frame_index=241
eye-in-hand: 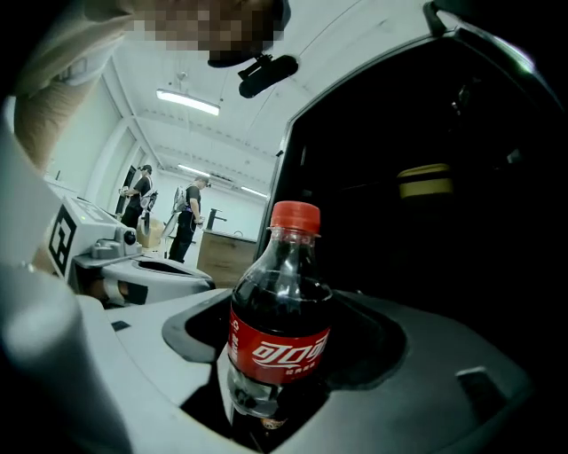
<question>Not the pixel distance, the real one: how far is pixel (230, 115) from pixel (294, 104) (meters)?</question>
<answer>around 1.35 metres</answer>
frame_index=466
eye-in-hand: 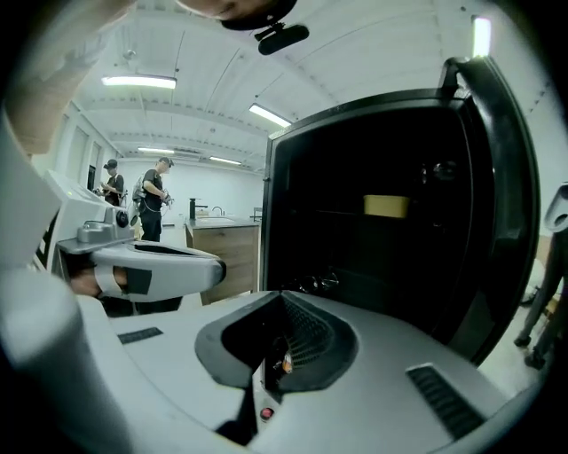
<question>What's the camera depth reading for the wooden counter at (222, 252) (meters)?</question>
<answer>around 0.84 metres</answer>
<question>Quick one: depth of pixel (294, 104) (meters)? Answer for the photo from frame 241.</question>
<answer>around 1.82 metres</answer>
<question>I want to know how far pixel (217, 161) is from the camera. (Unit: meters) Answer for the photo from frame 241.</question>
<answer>around 4.22 metres</answer>
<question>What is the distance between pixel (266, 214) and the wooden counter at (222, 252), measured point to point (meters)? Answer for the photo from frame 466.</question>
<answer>around 0.68 metres</answer>
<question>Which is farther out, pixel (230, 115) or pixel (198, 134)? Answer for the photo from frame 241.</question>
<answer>pixel (198, 134)</answer>
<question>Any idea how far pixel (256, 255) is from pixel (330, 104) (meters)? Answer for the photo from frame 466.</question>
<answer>around 2.95 metres</answer>
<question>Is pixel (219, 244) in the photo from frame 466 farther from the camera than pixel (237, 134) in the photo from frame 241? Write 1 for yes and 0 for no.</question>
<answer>0</answer>
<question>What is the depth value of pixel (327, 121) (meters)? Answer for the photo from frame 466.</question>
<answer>around 0.19 metres</answer>
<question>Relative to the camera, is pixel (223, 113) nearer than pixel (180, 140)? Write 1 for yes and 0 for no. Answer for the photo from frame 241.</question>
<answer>1</answer>
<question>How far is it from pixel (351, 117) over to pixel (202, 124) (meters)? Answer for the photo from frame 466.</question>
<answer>around 4.41 metres</answer>
